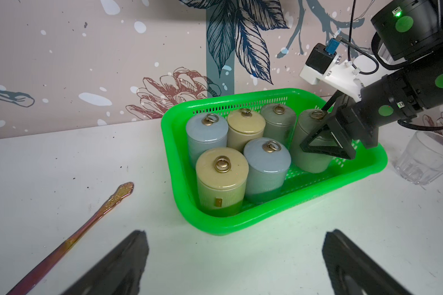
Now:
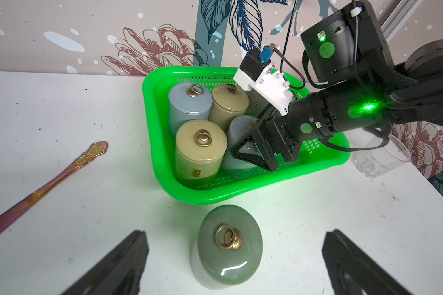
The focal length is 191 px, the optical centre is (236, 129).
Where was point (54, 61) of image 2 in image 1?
[87, 118]
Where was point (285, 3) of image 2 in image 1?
[286, 27]
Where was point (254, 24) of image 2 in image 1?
[260, 51]
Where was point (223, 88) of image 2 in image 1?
[237, 113]
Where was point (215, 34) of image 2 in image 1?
[225, 68]
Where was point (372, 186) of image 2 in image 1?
[426, 195]
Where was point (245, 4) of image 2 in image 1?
[248, 35]
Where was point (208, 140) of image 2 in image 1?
[227, 165]
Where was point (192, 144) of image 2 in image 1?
[211, 172]
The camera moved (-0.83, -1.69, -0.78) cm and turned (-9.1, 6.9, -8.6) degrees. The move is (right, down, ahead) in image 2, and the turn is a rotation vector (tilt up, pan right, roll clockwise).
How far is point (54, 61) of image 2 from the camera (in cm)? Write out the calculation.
Match in image 1: (87, 118)
Lens distortion: small, but non-square pixels can throw off triangulation
Estimated depth ≈ 43.0 cm
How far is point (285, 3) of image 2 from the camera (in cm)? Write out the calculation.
Match in image 1: (286, 27)
Lens distortion: small, but non-square pixels can throw off triangulation
Estimated depth ≈ 53.9 cm
